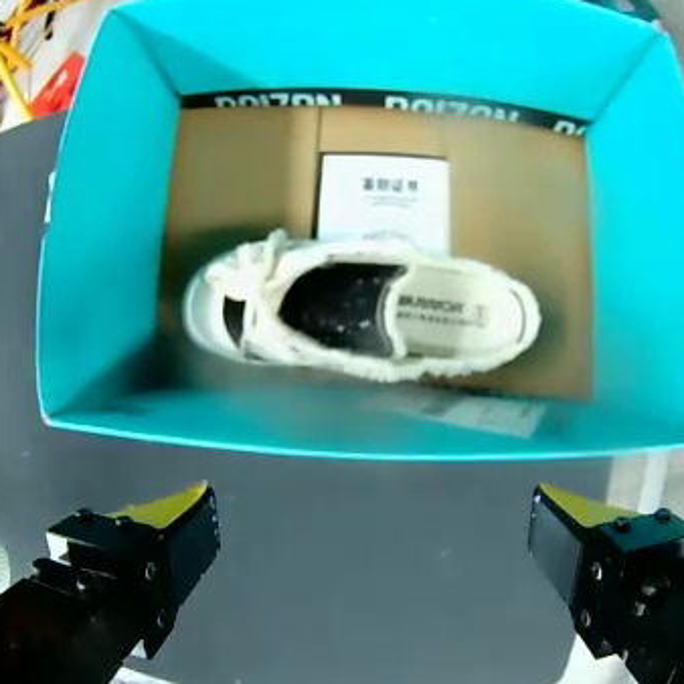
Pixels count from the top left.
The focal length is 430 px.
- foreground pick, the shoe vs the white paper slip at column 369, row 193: shoe
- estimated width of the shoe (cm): 9
